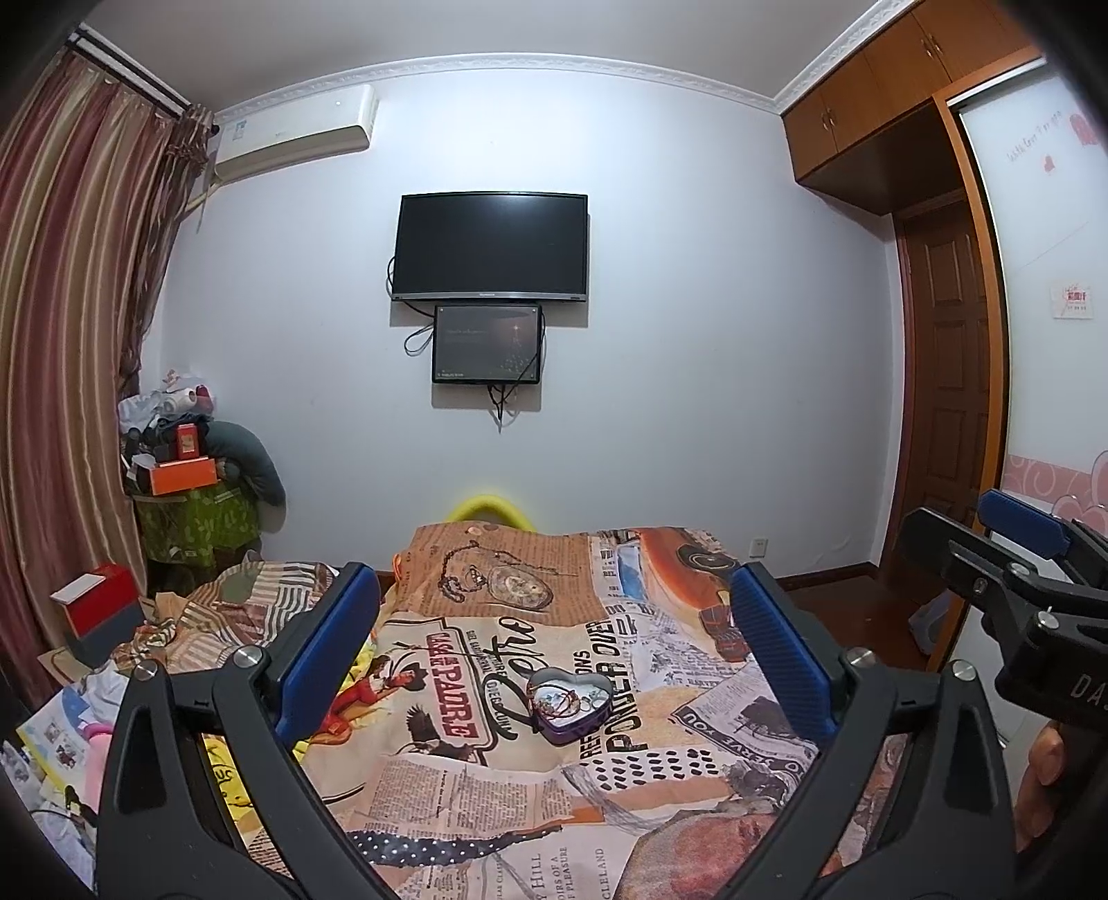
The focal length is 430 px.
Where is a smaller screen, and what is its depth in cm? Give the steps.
Position in the image: (486, 343)
Endpoints: (433, 344), (539, 344)
Size in the image = 539 - 433 = 106 px
True size: about 38.6 cm
Distance = focal length * true size / size in the image = 430 * 38.6 / 106 = 156.6 cm
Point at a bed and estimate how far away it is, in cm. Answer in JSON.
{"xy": [484, 782], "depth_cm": 31.0}
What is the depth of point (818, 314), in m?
1.668
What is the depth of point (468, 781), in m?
0.306
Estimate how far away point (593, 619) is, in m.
0.682
